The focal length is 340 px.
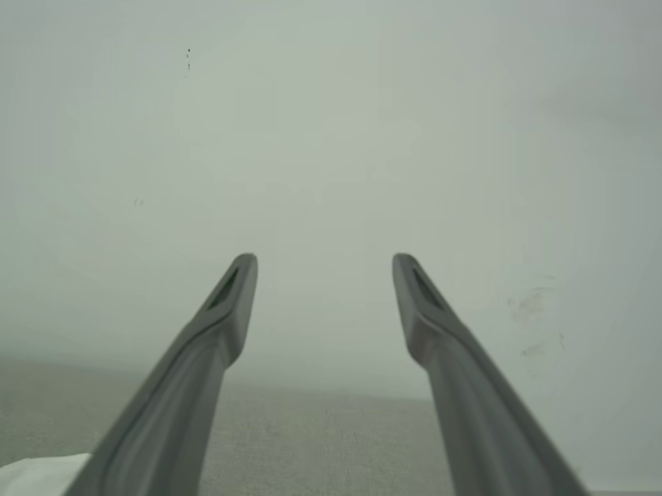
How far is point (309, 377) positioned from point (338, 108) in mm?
508

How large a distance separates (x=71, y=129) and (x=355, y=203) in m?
0.545

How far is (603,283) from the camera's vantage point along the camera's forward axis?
0.628 metres

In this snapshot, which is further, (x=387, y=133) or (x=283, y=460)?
(x=387, y=133)

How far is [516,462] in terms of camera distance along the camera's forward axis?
5.5 centimetres

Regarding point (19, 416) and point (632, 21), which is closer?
point (19, 416)

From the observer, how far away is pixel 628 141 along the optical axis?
1.937 ft

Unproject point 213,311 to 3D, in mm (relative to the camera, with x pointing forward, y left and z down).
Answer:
(85, 30, 16)

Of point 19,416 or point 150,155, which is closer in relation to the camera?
point 19,416

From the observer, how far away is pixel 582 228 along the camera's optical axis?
0.614 m

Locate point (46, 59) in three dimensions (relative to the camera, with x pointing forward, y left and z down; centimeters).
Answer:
(57.4, 51.9, -34.5)

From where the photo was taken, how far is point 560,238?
2.023 ft

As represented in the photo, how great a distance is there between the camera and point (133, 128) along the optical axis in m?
0.594

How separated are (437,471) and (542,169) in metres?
0.520

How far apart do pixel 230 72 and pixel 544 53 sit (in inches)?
21.36

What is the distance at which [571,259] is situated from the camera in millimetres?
622

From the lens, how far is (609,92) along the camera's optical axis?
1.897 feet

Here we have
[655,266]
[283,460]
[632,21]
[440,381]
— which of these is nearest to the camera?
[440,381]

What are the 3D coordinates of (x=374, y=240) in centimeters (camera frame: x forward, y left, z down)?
(61.9, -8.0, -1.5)

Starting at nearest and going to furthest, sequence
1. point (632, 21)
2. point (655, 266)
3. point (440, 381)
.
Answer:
1. point (440, 381)
2. point (632, 21)
3. point (655, 266)

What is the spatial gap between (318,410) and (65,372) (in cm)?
38.1

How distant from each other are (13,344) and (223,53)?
2.397ft

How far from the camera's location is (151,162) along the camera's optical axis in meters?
0.604
